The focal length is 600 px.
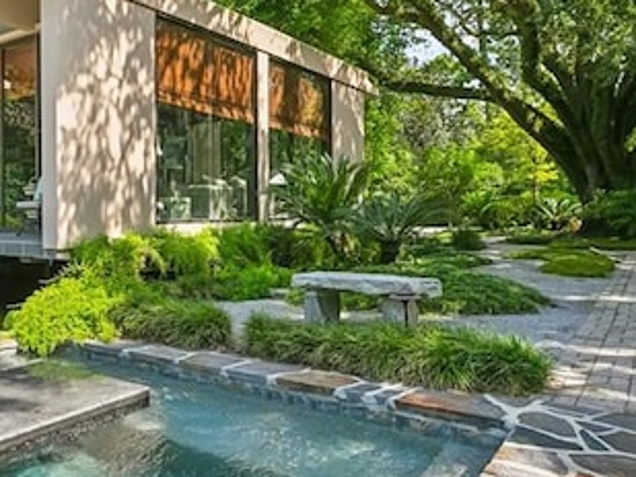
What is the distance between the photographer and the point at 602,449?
11.1 ft

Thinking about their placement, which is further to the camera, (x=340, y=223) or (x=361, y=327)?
(x=340, y=223)

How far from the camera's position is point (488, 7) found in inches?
653

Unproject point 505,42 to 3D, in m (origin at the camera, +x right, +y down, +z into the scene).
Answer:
(4.72, -5.18, 16.94)

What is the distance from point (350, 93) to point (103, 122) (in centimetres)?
830

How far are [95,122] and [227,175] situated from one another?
3379 mm

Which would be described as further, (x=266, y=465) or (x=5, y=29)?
(x=5, y=29)

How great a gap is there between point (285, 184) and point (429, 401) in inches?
286

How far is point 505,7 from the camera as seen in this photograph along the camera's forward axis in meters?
15.4

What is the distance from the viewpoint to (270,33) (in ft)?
36.7

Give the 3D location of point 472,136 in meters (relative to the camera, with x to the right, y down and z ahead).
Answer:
(8.45, -5.92, 36.92)

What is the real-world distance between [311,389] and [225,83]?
278 inches

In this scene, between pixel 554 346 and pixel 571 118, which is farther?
pixel 571 118

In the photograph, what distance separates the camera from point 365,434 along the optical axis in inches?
151

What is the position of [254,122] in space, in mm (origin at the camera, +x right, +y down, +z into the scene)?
(-1207, -2141, 10984)

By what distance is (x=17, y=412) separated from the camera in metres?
3.46

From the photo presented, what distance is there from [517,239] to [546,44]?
595 cm

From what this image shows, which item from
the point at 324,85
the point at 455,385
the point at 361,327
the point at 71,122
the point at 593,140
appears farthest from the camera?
the point at 593,140

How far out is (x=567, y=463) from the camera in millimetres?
3185

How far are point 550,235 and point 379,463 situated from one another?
17.1m

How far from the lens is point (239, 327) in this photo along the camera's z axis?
582 centimetres

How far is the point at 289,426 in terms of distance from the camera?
12.8ft

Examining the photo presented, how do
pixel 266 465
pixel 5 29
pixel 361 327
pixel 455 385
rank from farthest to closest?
pixel 5 29 > pixel 361 327 > pixel 455 385 > pixel 266 465
